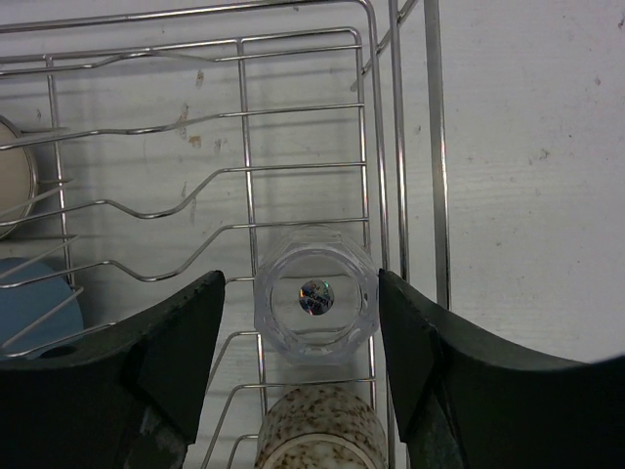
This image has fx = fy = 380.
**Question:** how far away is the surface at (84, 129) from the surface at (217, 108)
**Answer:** 8.6 centimetres

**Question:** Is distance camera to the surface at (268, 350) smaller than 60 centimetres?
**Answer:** yes

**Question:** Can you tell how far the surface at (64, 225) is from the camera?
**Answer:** 23.9 centimetres

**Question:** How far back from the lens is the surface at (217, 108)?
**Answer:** 23.0 centimetres

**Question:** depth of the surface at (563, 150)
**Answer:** 21.8 centimetres

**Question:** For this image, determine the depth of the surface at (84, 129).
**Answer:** 23.5 centimetres

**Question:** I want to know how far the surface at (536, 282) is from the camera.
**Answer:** 22.3 centimetres

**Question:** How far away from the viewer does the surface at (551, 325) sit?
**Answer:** 22.4 centimetres

